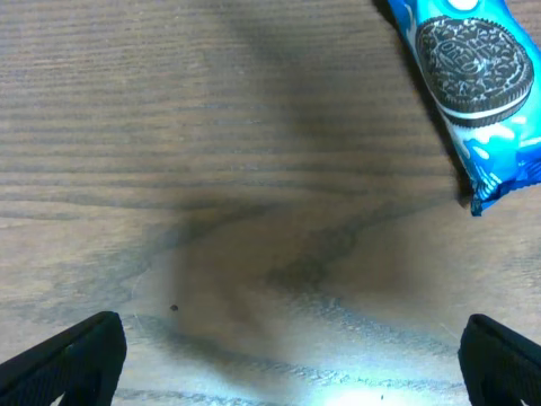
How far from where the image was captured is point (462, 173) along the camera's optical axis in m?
0.159

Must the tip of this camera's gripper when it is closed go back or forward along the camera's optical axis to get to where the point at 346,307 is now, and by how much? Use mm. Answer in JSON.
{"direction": "forward", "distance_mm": 61}

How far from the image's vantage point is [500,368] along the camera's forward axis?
0.074m

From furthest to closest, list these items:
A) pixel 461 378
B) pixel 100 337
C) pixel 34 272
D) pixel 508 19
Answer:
pixel 34 272
pixel 461 378
pixel 508 19
pixel 100 337

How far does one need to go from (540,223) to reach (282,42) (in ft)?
0.472

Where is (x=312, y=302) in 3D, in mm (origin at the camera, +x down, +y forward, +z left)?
(43, 158, -18)

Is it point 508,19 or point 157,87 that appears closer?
point 508,19

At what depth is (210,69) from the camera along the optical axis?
0.177m

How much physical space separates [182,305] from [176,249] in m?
0.024

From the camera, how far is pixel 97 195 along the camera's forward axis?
0.570 ft

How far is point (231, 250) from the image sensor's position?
0.538 feet

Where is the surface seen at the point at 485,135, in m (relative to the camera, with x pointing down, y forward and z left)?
(-0.024, 0.128, -0.078)

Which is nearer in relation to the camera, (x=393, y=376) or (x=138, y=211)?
(x=393, y=376)

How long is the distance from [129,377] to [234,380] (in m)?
0.046

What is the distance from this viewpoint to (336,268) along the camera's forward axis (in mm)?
159

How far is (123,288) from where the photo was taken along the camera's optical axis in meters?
0.166

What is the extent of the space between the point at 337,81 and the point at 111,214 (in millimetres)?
122

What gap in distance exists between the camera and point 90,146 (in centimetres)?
17.8

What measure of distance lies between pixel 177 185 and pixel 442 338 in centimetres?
13.4

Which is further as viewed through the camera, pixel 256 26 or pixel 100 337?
pixel 256 26

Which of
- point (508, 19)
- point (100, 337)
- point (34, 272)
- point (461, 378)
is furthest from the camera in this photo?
point (34, 272)

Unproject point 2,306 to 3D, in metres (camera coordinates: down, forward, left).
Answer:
(0.047, 0.171, 0.121)

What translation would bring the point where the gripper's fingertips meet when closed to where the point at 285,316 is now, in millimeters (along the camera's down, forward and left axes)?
(15, 63, -2)

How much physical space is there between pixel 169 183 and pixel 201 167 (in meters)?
0.016

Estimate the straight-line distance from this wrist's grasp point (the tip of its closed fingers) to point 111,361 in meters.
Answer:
0.045

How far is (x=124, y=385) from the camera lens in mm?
160

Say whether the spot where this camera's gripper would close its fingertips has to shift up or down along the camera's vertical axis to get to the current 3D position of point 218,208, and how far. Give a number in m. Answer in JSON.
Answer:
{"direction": "up", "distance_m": 0.032}
